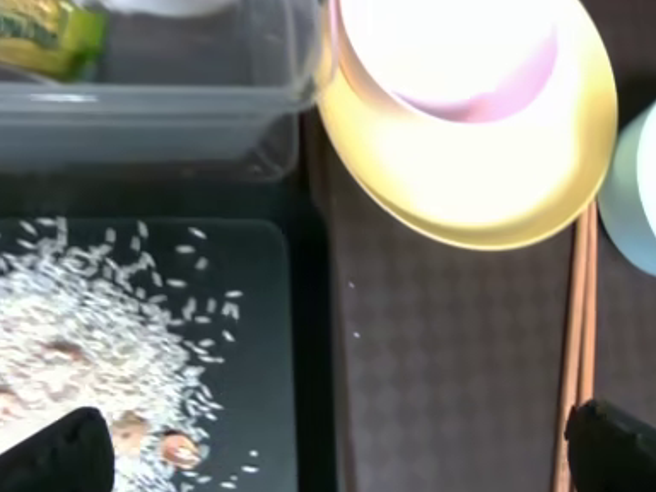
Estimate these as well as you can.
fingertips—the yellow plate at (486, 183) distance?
Approximately 9.5 inches.
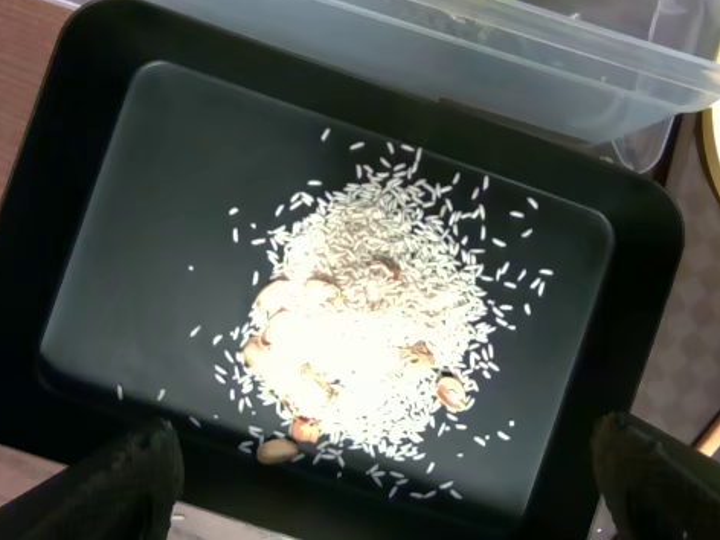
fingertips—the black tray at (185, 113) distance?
Approximately 7.9 inches.
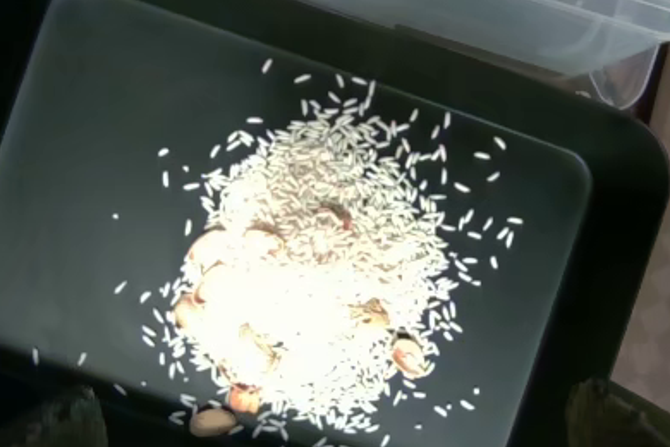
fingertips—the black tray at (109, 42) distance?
Approximately 7.9 inches.
